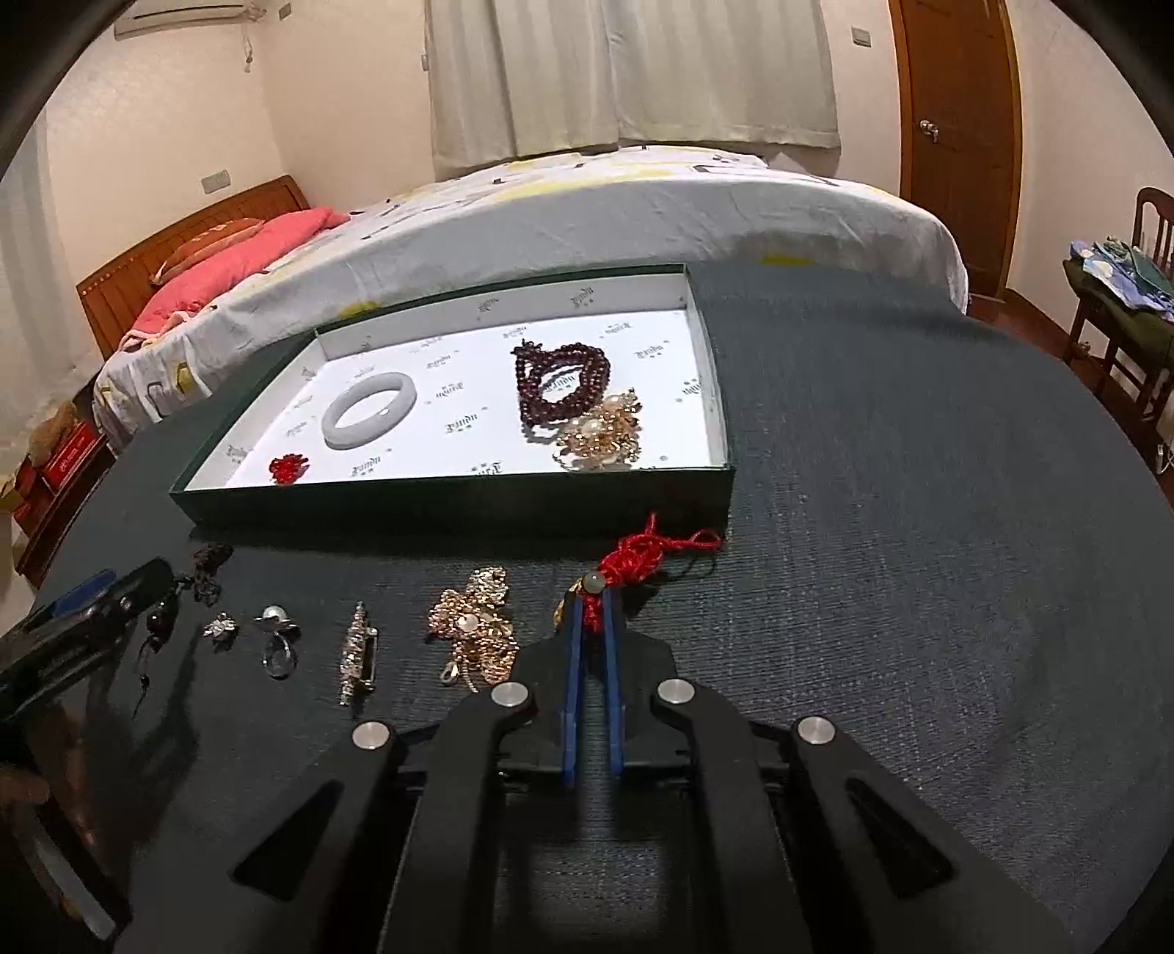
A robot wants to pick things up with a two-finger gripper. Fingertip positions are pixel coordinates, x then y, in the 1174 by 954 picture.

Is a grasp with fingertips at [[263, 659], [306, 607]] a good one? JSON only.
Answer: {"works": true}

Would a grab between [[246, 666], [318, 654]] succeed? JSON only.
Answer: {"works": false, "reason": "slips"}

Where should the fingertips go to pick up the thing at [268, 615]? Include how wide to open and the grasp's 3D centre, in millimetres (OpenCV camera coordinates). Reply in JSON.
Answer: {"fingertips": [[248, 644], [319, 621]], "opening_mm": 45, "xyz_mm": [-133, 59, 152]}

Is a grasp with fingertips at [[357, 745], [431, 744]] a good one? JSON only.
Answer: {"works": false, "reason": "misses"}

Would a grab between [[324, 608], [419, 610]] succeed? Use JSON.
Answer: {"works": false, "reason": "slips"}

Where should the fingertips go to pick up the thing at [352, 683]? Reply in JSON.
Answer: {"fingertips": [[328, 653], [393, 648]]}

